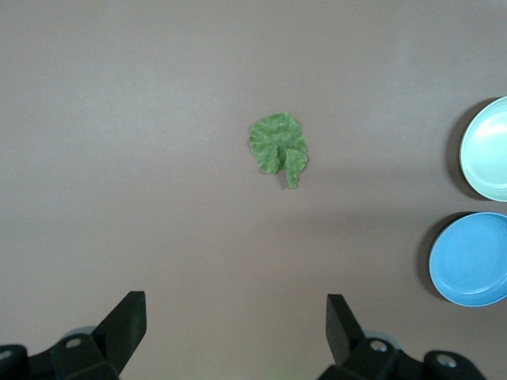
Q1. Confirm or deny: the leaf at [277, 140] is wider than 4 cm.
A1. Yes.

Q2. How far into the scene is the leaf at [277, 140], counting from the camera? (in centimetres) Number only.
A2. 57.6

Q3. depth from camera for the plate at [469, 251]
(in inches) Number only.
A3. 24.2

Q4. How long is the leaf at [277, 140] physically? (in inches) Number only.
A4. 5.5

